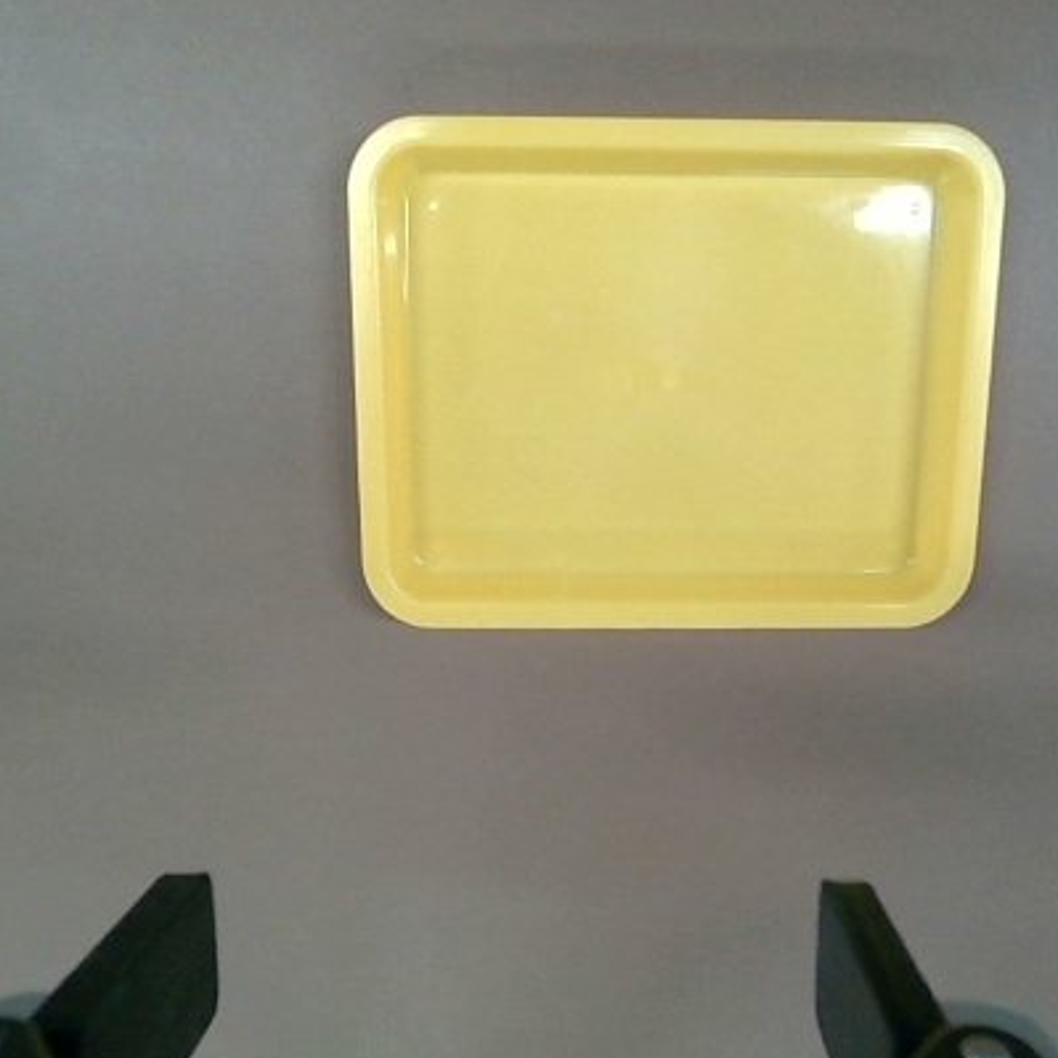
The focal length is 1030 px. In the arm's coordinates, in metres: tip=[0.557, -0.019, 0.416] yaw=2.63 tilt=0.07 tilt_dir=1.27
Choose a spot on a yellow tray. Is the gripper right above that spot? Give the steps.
Yellow tray: pixel (672, 136)
Going straight down, the gripper lands at: (557, 500)
Offset right in the image: about 0.061 m
Offset up in the image: about 0.187 m
Image right, in the arm's axes = (cos(yaw), sin(yaw)) = (cos(2.63), sin(2.63)) = (-0.872, 0.490)
Image up, in the arm's axes = (-sin(yaw), cos(yaw)) = (-0.490, -0.872)
Move = offset right * image right + offset up * image up = 0.061 * (-0.872, 0.490) + 0.187 * (-0.490, -0.872) = (-0.145, -0.133) m
Target = tip + move = (0.557, -0.019) + (-0.145, -0.133) = (0.412, -0.152) m
Length of the move = sqrt((-0.145)^2 + (-0.133)^2) = 0.197 m
Lined up (within 0.02 m)? 0.197 >= 0.02, so no
